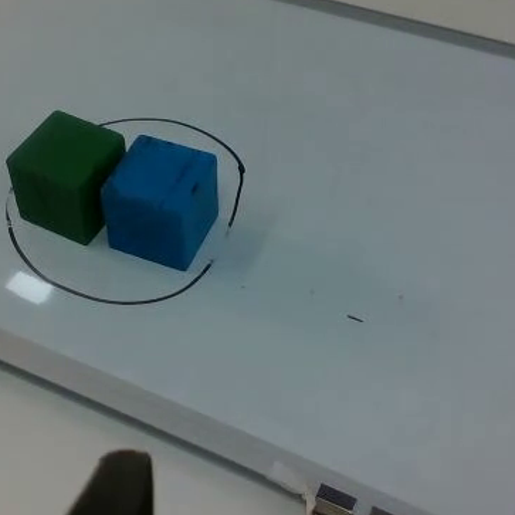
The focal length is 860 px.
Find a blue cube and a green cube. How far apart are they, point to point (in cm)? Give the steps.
Blue cube: pixel (159, 196), depth: about 46.0 cm
Green cube: pixel (58, 169), depth: about 47.7 cm
Difference across the image: about 5.8 cm
Depth difference = 47.7 - 46.0 = 1.7 cm
Total distance = sqrt(difference across the image^2 + depth difference^2) = sqrt(5.8^2 + 1.7^2) = 6.0 cm
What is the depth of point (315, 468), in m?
0.41
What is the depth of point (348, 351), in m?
0.46
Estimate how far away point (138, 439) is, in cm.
43.0
